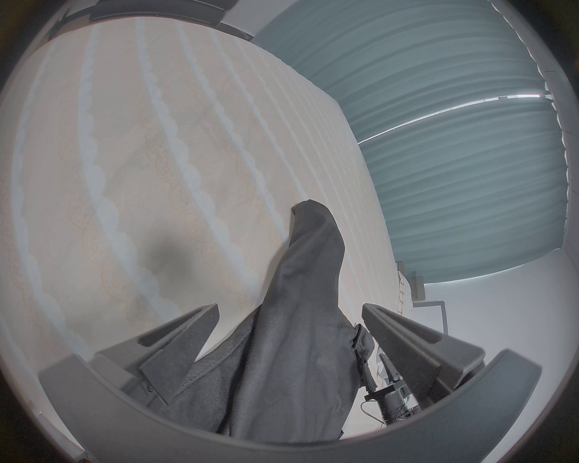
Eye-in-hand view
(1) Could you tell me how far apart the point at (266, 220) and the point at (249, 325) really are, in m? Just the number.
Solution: 0.116
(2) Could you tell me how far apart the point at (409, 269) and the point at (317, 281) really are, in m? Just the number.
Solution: 1.917
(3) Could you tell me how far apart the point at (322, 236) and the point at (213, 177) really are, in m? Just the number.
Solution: 0.139
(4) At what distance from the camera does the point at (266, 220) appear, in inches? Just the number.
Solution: 7.3
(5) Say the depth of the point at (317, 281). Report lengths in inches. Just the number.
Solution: 8.0
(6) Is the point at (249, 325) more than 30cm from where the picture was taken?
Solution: No.
